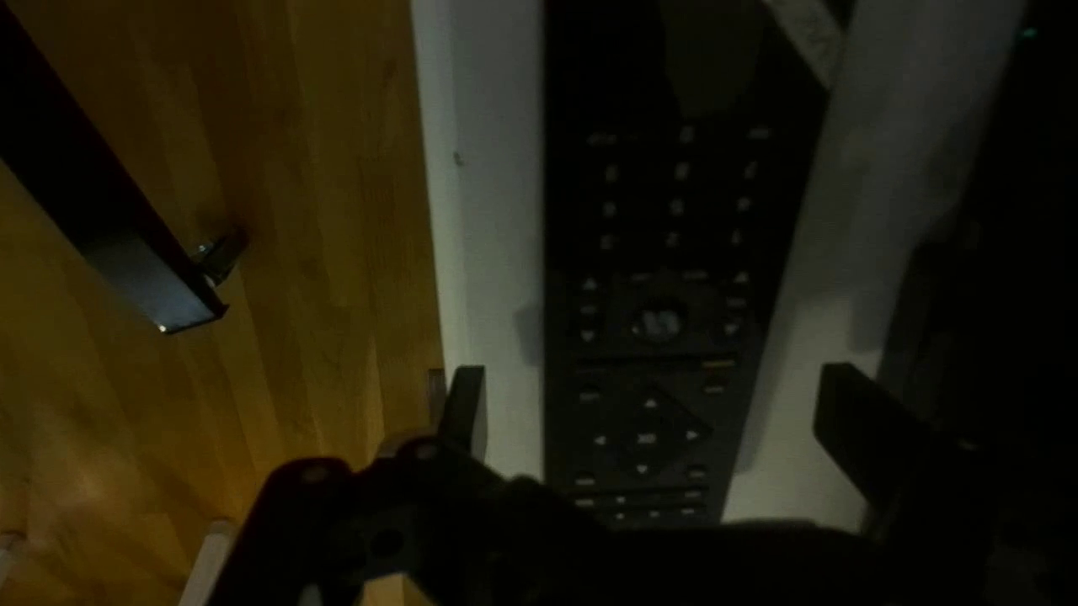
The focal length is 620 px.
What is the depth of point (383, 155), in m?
0.75
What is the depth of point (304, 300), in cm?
86.2
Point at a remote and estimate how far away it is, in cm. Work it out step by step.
Location: (666, 269)
Edge pixels: (542, 264), (785, 264)
Span in pixels = 785 - 542 = 243 px
Physical span ≈ 5.9 cm
Distance from the camera = focal length * physical span / span in pixels = 620 * 5.9 / 243 = 15.1 cm
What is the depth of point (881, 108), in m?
0.13
